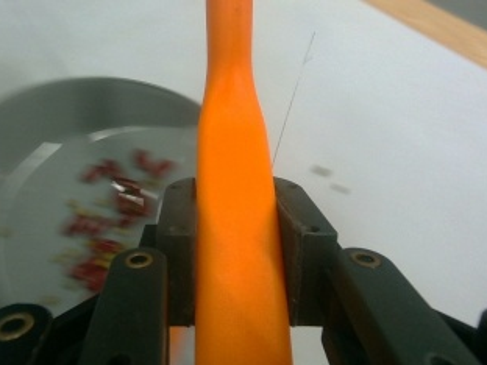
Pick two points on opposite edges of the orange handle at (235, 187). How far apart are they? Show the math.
Actual size ≈ 2.1 cm
Edge pixels: (197, 187), (273, 187)
Size in pixels = 273 − 197 = 76 px
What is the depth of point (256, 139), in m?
0.099
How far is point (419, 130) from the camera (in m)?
0.251
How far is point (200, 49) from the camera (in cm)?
29.4
